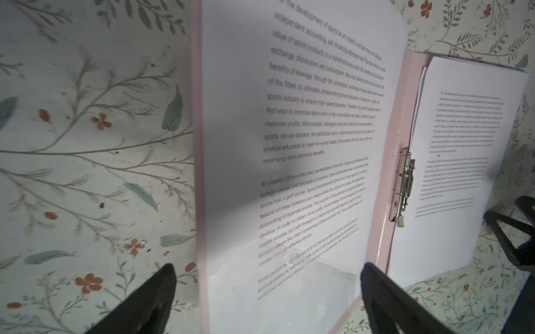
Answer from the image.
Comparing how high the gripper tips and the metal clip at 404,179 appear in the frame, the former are lower.
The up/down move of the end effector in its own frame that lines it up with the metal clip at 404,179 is 1.5 inches down.
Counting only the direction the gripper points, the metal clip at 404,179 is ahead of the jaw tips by 6.0 inches.
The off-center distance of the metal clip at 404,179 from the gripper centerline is 7.3 inches to the right.
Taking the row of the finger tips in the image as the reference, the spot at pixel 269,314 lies below it.
